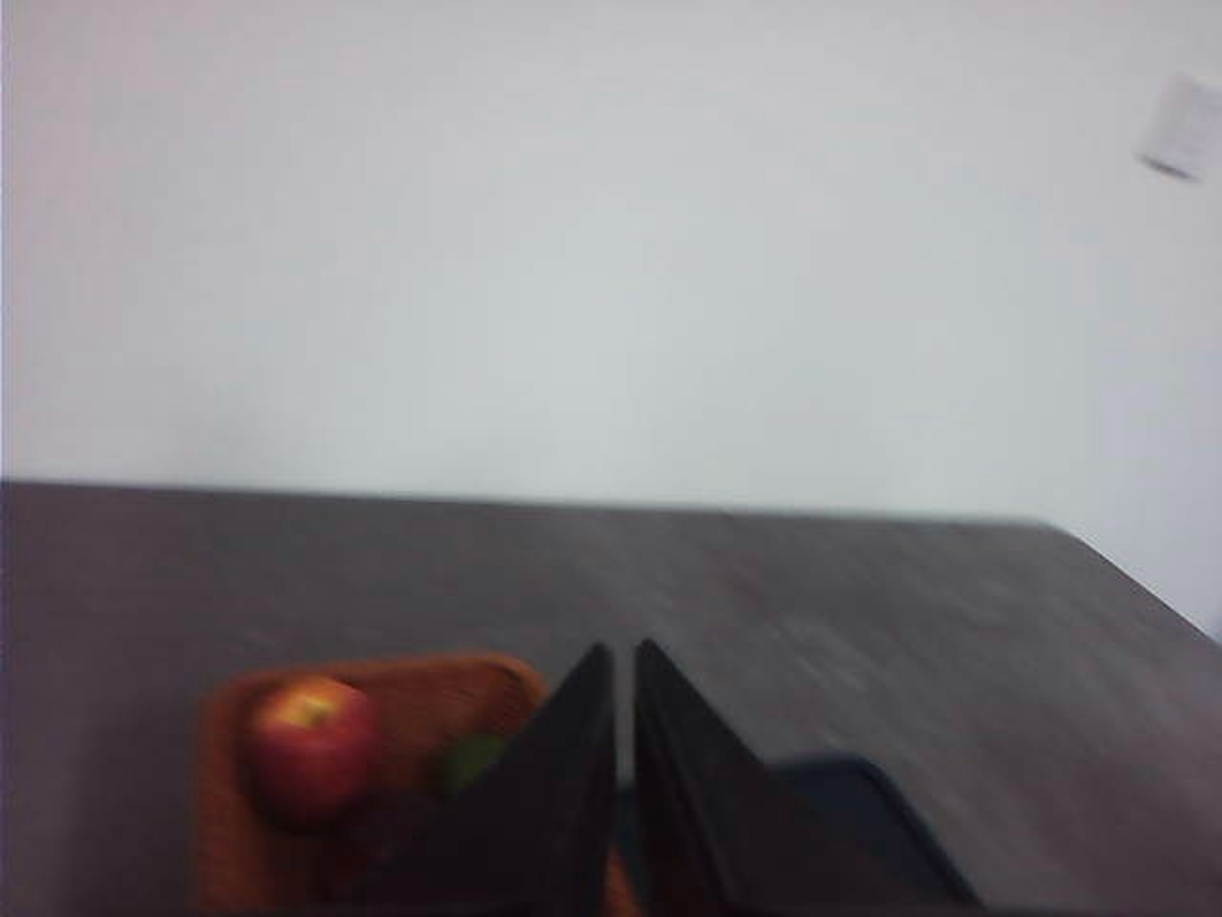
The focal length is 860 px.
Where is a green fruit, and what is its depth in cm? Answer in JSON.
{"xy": [472, 753], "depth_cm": 48.9}
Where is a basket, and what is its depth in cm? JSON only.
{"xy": [252, 864], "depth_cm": 43.2}
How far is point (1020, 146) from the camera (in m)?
0.877
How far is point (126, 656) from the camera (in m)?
0.564
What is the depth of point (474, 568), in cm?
75.3
